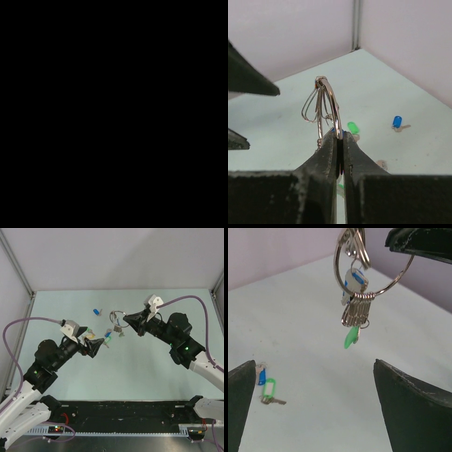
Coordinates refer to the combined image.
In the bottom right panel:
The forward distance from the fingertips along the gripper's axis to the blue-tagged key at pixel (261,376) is 6 inches.
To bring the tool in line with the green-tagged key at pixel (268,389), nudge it left.
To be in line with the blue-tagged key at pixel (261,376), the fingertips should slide 5 inches to the left.
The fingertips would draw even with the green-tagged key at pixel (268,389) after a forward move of 5 inches.
